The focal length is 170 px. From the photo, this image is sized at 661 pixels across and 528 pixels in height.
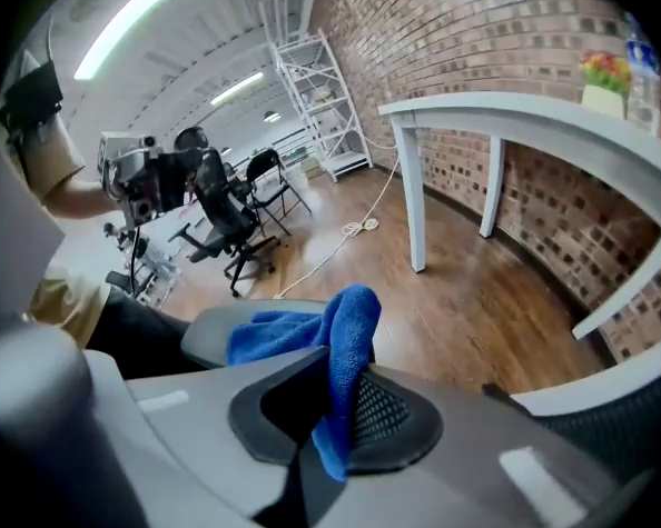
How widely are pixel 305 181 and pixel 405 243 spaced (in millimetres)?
2592

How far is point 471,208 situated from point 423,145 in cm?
60.0

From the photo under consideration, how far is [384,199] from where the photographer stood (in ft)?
4.876

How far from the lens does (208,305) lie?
56.70 inches

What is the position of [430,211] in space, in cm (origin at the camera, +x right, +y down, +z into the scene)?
(74.8, -39.8, 112.2)

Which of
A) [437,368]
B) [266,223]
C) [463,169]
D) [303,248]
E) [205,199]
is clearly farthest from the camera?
[266,223]

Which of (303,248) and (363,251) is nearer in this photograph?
(363,251)

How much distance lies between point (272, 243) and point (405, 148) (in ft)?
5.048

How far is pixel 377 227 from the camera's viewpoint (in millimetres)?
1234

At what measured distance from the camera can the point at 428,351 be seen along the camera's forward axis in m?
0.573

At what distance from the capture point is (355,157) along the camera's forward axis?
7.583ft

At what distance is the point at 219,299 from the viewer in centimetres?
141.7

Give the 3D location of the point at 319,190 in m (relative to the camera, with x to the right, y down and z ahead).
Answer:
(-0.156, -1.047, 2.291)

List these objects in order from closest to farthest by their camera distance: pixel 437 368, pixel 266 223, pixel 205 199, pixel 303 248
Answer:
pixel 437 368 < pixel 205 199 < pixel 303 248 < pixel 266 223

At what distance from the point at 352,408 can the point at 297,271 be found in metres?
1.185

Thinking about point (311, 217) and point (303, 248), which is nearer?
point (303, 248)

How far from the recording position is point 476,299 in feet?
1.999

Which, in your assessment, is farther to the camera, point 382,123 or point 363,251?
point 382,123

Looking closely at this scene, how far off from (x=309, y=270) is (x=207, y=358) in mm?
1052

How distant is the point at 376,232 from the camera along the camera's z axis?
1197 millimetres

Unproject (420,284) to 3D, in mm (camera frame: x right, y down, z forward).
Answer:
(458, 103, 793)

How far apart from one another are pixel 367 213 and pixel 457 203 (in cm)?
72.2

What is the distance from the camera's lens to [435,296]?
0.715 m
